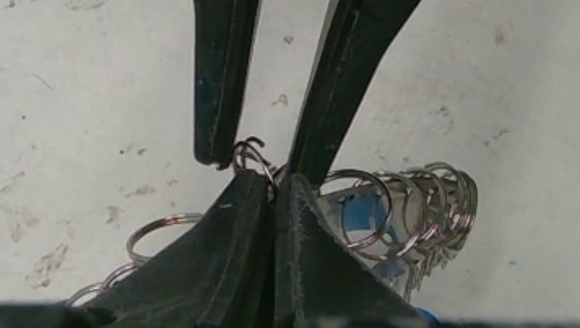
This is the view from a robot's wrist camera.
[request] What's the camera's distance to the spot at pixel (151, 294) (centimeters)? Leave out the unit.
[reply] 8.4
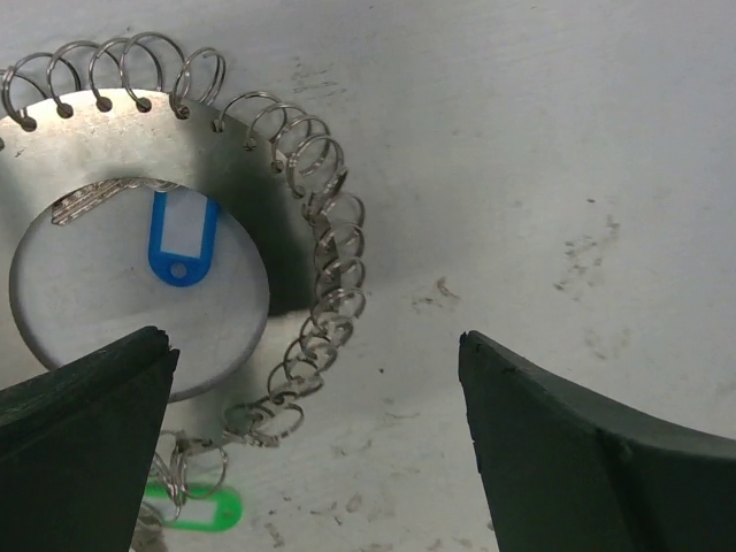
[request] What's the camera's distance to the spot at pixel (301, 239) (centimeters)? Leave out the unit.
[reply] 18.3
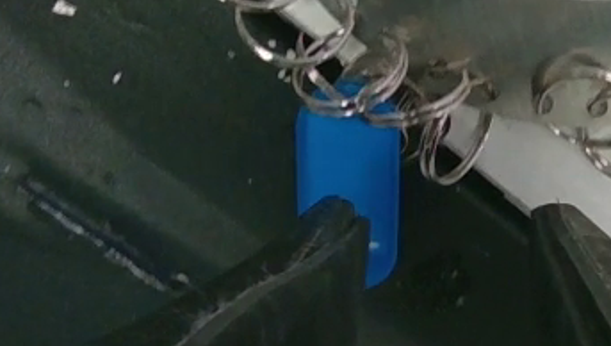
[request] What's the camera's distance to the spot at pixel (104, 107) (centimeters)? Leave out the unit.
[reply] 17.2
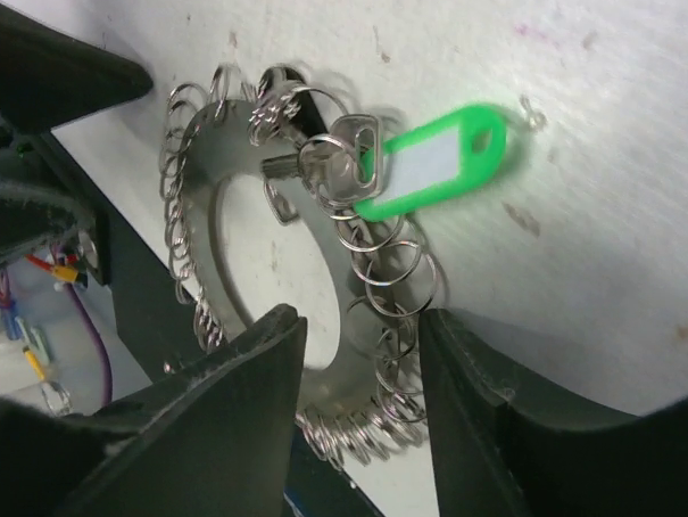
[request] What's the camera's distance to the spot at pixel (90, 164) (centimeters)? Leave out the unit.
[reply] 33.2
